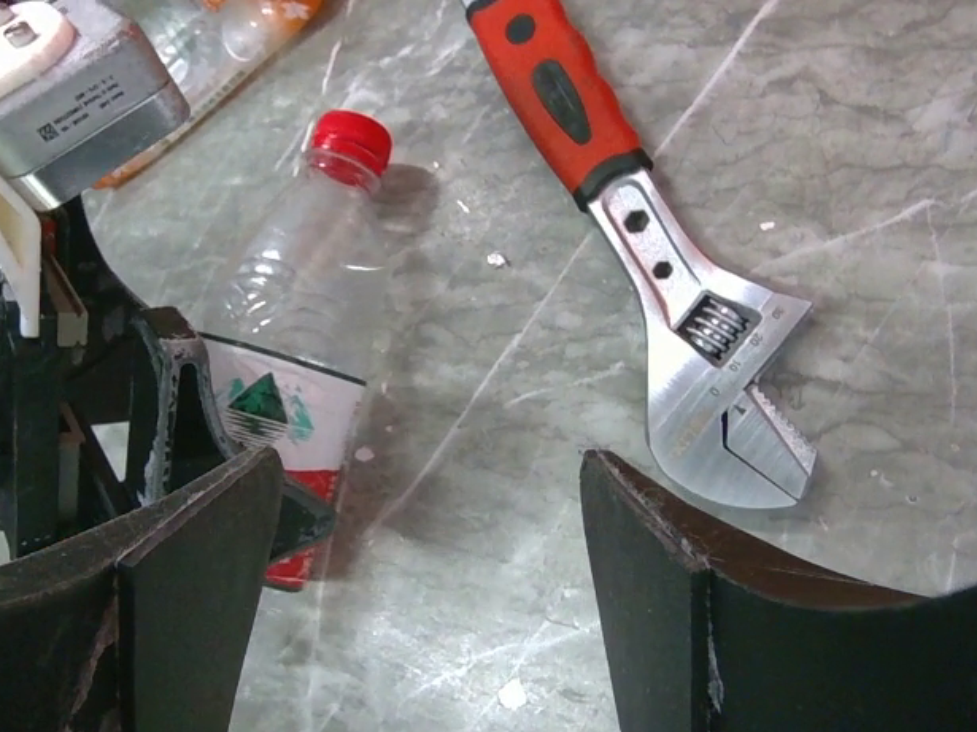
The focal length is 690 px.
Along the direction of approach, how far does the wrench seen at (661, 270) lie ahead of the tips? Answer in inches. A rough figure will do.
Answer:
4 in
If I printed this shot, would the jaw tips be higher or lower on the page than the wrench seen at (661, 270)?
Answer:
lower
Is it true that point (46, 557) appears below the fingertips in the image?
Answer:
yes
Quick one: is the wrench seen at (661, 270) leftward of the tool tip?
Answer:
no
